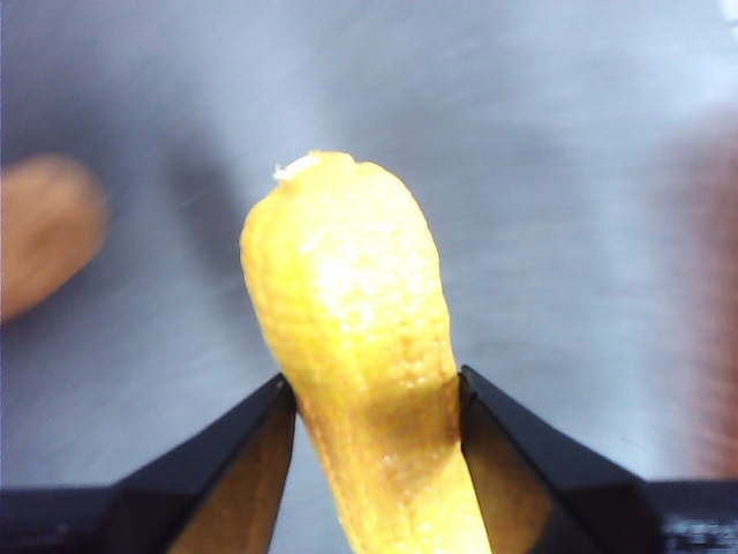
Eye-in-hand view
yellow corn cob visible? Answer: Yes.
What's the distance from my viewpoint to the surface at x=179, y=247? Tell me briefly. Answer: In this image, the depth of the surface at x=179, y=247 is roughly 0.309 m.
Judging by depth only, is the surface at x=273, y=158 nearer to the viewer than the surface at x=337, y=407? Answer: No.
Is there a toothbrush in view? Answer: No.
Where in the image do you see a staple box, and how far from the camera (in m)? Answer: The camera can't see the staple box from here.
